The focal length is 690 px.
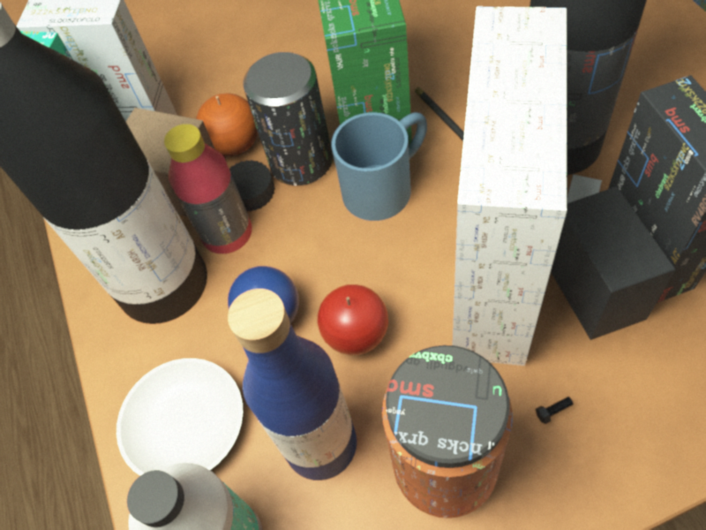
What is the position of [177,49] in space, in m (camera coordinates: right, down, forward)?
(-0.210, -0.257, 0.825)

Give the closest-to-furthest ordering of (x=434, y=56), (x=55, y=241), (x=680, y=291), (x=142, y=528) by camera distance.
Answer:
(x=142, y=528), (x=680, y=291), (x=55, y=241), (x=434, y=56)

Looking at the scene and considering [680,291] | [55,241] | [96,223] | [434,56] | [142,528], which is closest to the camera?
[142,528]

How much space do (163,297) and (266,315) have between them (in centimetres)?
26.7

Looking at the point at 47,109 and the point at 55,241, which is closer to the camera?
the point at 47,109

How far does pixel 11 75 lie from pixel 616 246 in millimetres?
432

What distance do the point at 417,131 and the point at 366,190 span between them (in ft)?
0.299

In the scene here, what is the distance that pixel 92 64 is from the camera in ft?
2.112

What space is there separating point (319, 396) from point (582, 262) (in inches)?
9.71

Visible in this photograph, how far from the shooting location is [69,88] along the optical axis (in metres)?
0.432

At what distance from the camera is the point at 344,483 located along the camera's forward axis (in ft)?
1.774

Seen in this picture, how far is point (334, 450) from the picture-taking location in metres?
0.499

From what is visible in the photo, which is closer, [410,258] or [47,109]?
[47,109]

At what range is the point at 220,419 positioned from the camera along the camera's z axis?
57.5cm

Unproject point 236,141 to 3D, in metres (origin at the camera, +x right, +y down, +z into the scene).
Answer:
(-0.116, -0.124, 0.692)

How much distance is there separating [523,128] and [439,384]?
16.3cm

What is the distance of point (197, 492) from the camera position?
0.423 m

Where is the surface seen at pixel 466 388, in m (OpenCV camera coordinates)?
(0.068, 0.074, 0.416)

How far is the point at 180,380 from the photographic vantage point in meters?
0.593

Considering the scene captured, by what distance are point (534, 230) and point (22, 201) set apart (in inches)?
70.23

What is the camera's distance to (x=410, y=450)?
15.85 inches

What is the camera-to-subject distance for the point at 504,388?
1.359 feet
